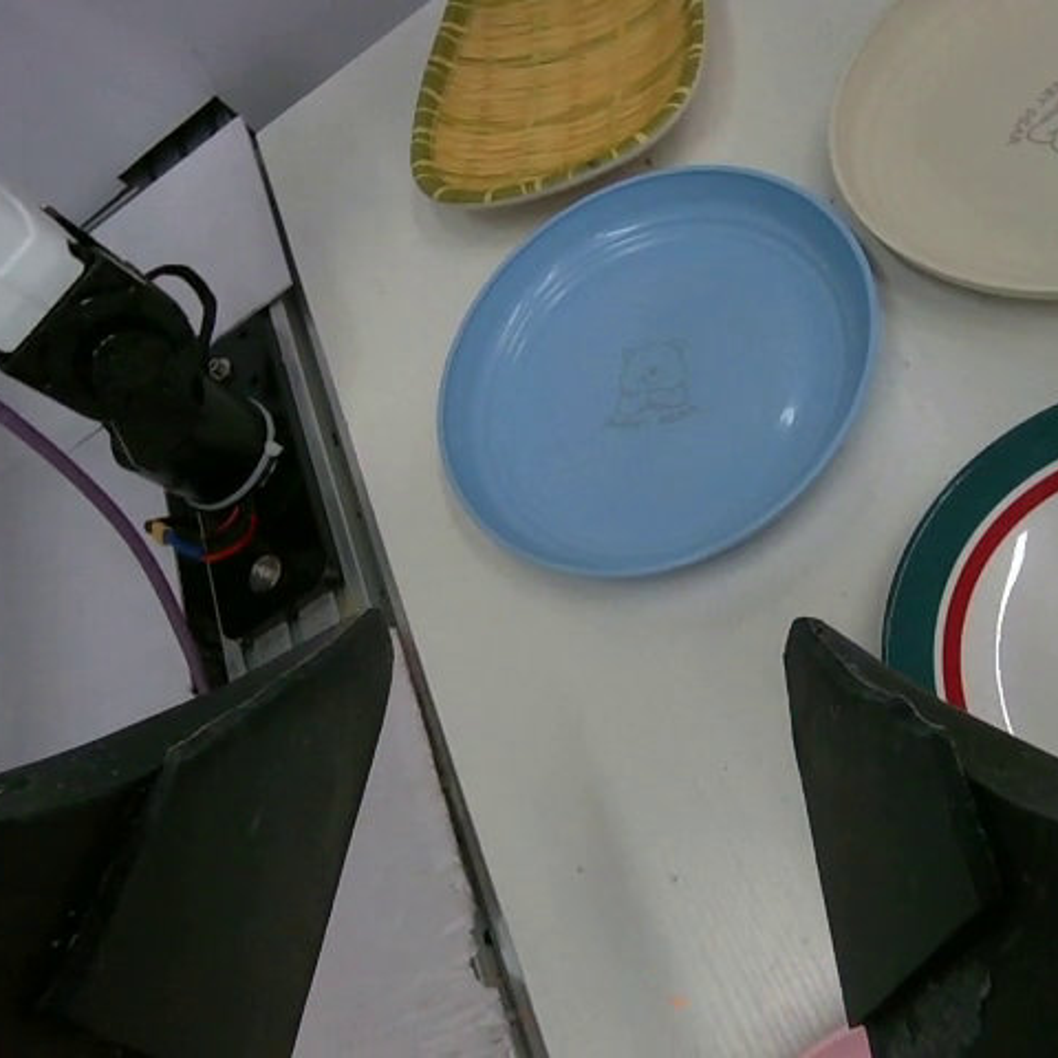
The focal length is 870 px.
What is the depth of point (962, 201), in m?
0.358
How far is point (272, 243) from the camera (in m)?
0.544
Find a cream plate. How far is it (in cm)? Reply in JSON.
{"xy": [1034, 148], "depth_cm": 35.4}
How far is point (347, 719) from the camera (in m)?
0.126
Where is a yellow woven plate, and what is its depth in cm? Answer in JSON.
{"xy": [545, 93], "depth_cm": 48.2}
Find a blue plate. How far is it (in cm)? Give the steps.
Pixel: (657, 364)
Endpoints: (495, 536), (825, 205)
Apparent span = √((825 - 495)² + (536 - 205)²) = 467 px
Physical span ≈ 19.7 cm
Distance from the camera = focal length × physical span / apparent span = 870 × 19.7 / 467 = 36.7 cm
